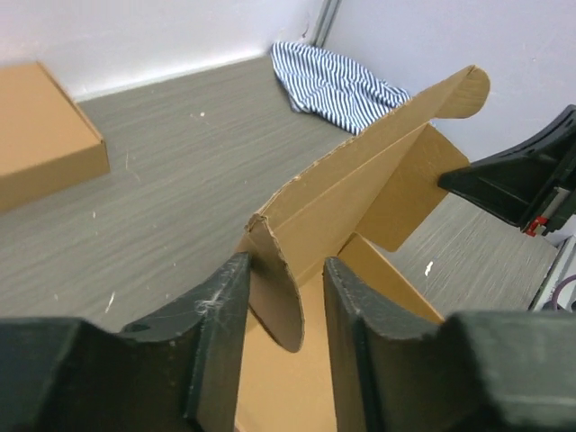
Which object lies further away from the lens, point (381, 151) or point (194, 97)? Point (194, 97)
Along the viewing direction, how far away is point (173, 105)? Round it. Roughly 0.61 metres
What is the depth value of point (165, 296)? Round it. Roughly 0.41 metres
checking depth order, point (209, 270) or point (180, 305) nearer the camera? Point (180, 305)
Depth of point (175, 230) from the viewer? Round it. Roughly 0.47 metres
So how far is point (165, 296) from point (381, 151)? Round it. Roughly 0.30 metres
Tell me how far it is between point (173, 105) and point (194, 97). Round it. Roughly 0.05 metres
